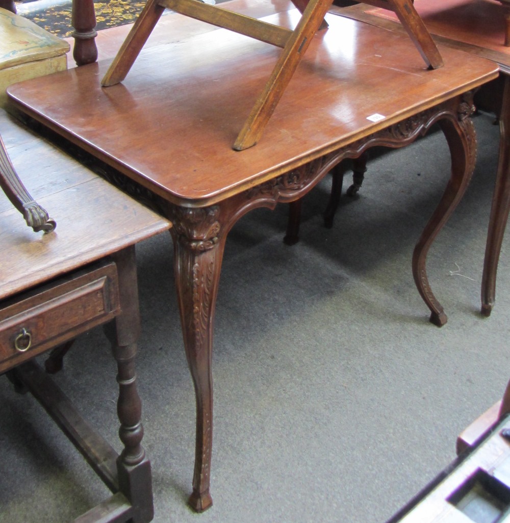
viewer distance to the leaf carved leg seen at (199,323) (feet): 8
the spot at pixel (219,114) distance to camera (feet): 8
estimated depth of the spot at pixel (228,84) (feet): 9
the spot at pixel (170,425) observed depth (feet): 9
the spot at pixel (362,337) / the leaf carved leg seen at (199,323) distance (feet): 3
the spot at pixel (362,337) range from camera (feet): 11
